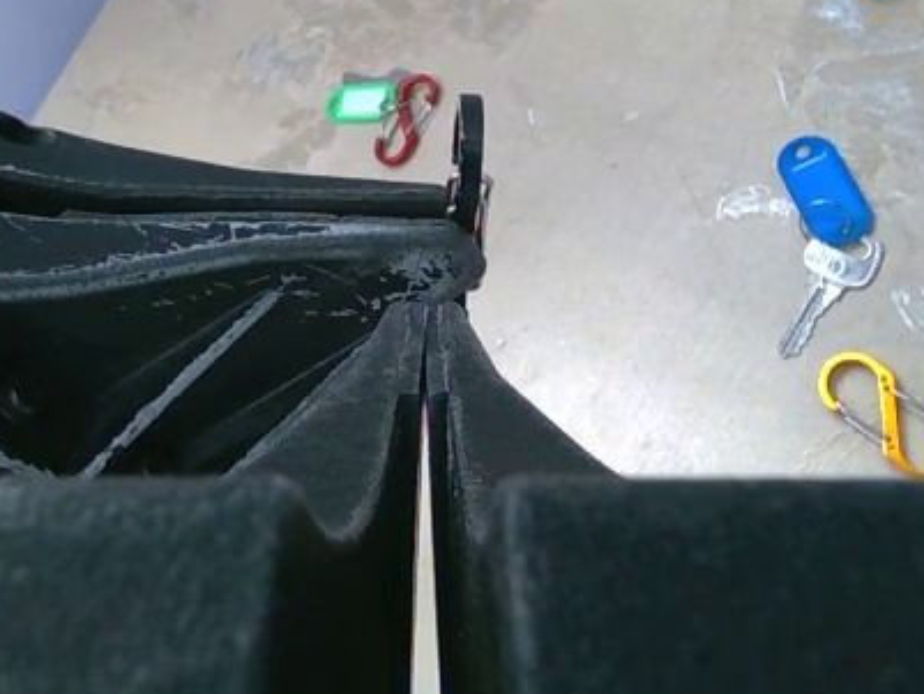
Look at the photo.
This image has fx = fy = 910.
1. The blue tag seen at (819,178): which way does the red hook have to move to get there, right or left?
right
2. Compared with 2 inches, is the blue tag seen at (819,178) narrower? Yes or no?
yes
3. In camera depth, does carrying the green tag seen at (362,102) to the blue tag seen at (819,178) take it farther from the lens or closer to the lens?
closer
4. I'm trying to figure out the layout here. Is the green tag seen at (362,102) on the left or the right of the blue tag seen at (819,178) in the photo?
left
